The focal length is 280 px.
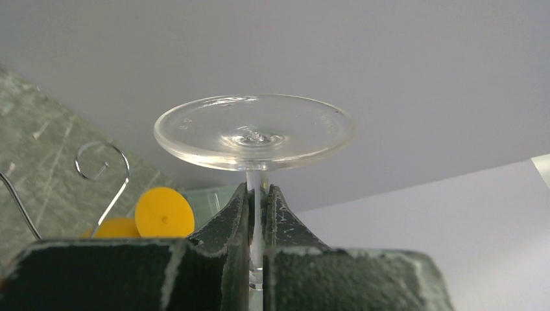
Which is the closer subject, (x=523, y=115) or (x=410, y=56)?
(x=410, y=56)

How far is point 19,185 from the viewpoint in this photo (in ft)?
1.58

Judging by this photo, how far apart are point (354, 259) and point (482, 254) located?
78.7 centimetres

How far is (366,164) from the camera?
0.73 meters

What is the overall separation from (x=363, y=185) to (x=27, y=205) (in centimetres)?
76.0

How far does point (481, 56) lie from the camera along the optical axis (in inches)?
18.89

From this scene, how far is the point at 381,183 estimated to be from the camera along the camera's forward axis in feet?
2.60

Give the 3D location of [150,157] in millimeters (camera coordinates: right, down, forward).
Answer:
(-325, 1, 730)

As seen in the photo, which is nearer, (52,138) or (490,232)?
(52,138)

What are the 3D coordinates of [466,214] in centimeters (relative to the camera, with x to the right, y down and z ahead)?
(47.6, 14.1, 68.8)

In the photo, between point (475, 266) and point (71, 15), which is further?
point (475, 266)

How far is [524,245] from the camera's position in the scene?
1.990 feet

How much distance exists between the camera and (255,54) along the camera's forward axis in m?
0.50

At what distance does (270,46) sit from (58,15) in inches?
13.78

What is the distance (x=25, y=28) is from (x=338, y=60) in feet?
1.77

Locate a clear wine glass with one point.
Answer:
[253,133]

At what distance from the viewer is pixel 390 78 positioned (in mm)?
528

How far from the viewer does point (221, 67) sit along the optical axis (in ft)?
1.72
